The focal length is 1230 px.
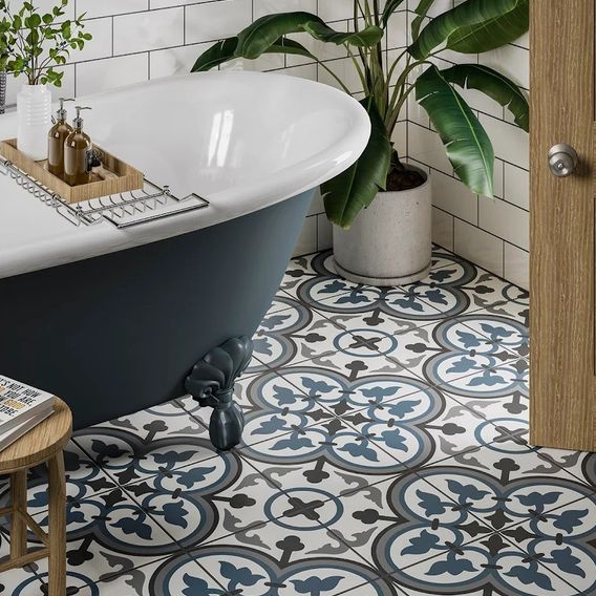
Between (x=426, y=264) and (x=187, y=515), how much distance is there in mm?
1824

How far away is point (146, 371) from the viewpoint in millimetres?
3279

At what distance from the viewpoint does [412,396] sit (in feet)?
12.6

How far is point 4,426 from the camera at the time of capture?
2665 mm

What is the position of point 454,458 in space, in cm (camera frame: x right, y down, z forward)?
(45, 45, 350)

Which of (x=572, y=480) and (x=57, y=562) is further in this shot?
(x=572, y=480)

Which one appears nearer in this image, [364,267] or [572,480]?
[572,480]

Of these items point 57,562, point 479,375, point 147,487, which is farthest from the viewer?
point 479,375

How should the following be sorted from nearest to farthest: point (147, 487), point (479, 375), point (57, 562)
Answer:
point (57, 562) → point (147, 487) → point (479, 375)

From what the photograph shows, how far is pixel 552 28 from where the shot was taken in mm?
3073

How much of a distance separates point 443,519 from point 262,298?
795mm

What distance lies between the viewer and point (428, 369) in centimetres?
401

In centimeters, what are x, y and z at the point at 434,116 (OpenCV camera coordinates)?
(46, -61, 416)

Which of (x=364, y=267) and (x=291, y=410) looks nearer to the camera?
(x=291, y=410)

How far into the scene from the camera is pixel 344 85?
4692mm

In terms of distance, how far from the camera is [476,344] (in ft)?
13.7

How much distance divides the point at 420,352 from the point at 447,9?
52.5 inches

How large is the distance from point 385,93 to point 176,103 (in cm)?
84

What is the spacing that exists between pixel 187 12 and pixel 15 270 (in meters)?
1.92

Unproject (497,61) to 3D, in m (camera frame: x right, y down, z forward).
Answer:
(0.71, -0.84, 4.40)

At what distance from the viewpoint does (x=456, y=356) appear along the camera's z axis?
4102 mm

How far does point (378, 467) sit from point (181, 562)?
69 cm

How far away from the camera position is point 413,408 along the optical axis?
377cm
